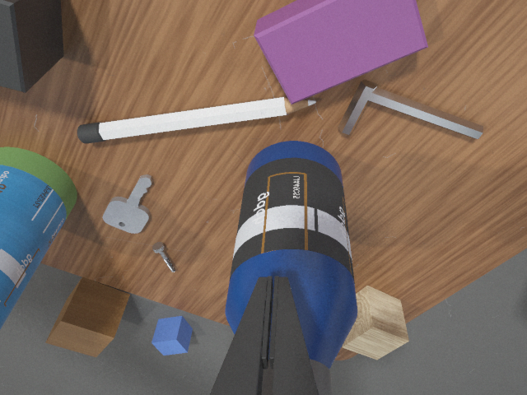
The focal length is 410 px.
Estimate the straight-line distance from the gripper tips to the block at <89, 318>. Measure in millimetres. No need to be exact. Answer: 209 mm
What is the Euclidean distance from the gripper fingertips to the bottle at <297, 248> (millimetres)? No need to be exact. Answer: 33 mm
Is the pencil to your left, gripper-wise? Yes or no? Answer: yes
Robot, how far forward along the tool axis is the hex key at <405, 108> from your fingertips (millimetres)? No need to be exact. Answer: 95 mm
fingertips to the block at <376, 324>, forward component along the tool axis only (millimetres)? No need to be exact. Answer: 70 mm
